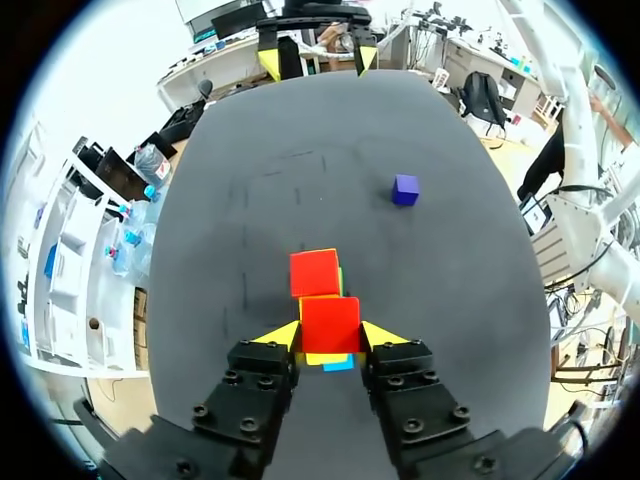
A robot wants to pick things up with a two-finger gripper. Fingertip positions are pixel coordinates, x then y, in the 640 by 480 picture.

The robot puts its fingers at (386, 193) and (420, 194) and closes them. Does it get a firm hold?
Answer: Yes

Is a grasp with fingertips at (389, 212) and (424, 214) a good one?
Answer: No

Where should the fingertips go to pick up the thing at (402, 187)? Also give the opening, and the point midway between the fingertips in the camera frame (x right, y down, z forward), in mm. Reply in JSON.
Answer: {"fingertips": [[385, 193], [420, 195]], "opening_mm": 53, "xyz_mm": [106, -72, 282]}

